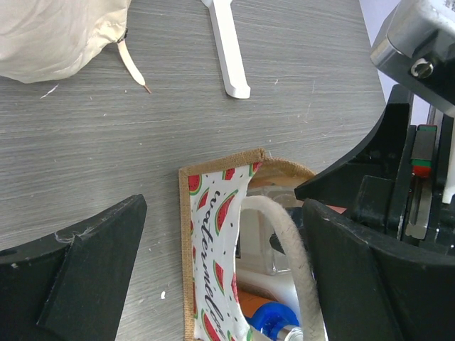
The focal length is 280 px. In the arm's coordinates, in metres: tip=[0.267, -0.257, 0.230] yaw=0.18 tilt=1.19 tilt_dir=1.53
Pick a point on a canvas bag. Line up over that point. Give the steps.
Canvas bag: pixel (213, 241)
Where the gripper would land: (136, 223)
Error right in the image ~ 0.054 m
Error up in the image ~ -0.020 m
Image right, in the arm's axes = (cos(yaw), sin(yaw)) = (cos(0.18), sin(0.18)) = (0.984, 0.179)
Image up, in the arm's axes = (-sin(yaw), cos(yaw)) = (-0.179, 0.984)
Move = error right * image right + error up * image up = 0.054 * (0.984, 0.179) + (-0.020) * (-0.179, 0.984) = (0.057, -0.010) m
Target = tip + move = (0.267, -0.257) + (0.057, -0.010) = (0.324, -0.267) m
Length of the move = sqrt(0.057**2 + (-0.010)**2) = 0.058 m
Lined up to begin with (within 0.02 m)? 0.058 >= 0.02, so no
